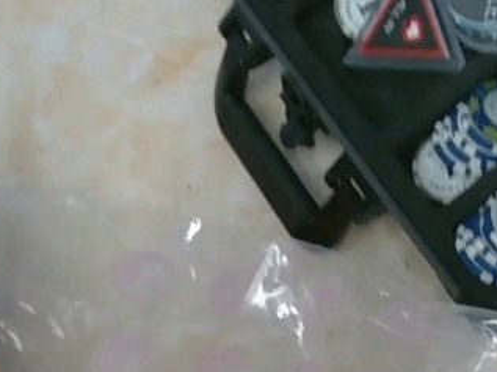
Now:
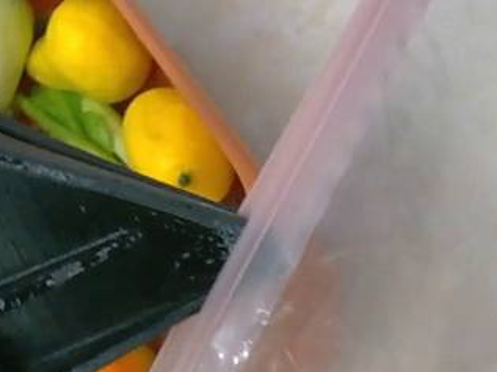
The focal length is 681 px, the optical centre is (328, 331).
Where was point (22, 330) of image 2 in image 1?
out of view
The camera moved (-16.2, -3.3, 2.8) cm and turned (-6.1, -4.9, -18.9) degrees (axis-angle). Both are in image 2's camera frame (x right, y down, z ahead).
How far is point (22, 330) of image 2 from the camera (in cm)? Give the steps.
Match in image 1: out of view, so can't triangulate
Depth: about 15.6 cm
